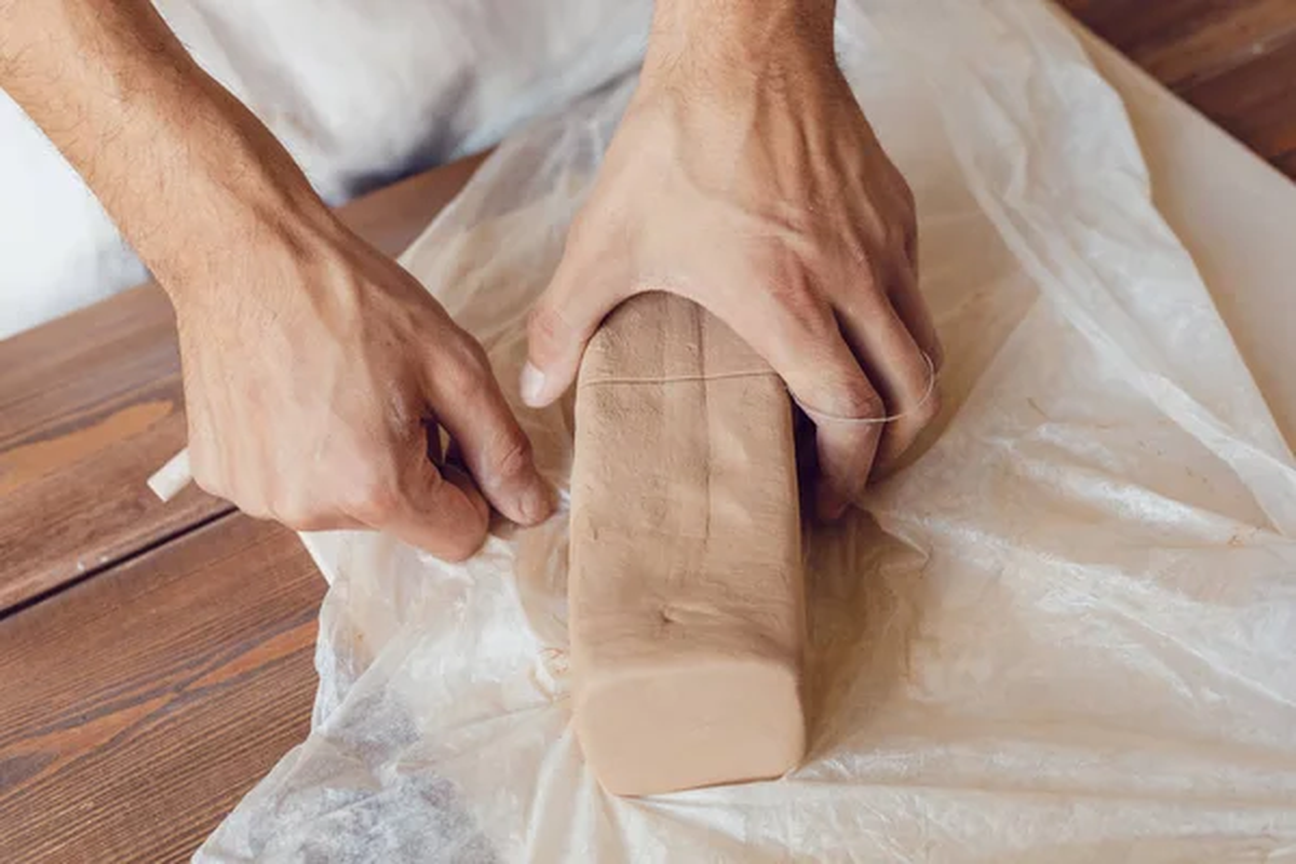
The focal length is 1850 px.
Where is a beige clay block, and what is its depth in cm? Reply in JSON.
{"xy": [683, 558], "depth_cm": 60.2}
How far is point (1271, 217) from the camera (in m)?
0.775
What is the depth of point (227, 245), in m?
0.664
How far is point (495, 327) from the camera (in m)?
0.769
